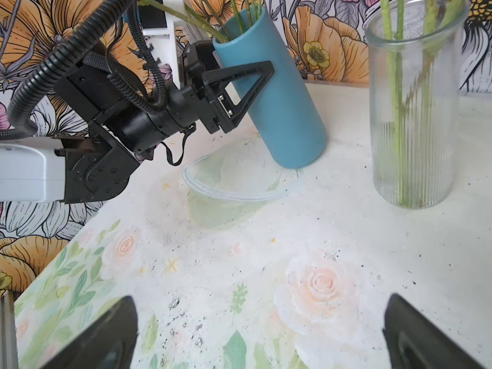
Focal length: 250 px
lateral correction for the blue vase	Right.
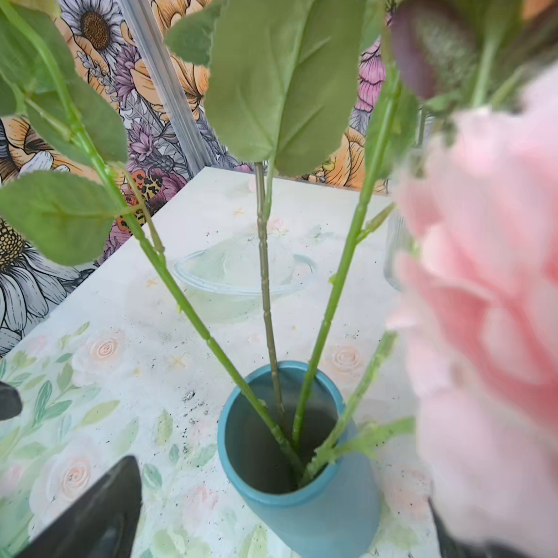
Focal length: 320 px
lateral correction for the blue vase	Right.
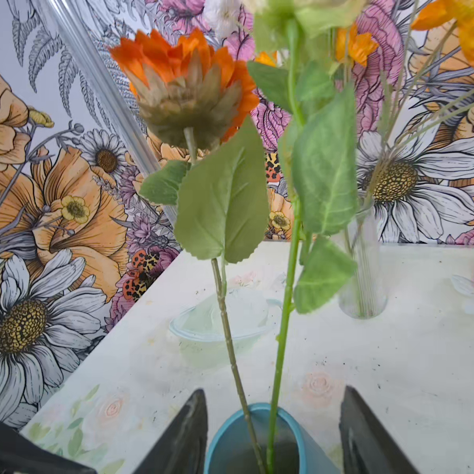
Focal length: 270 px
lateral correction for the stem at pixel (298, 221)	Right.
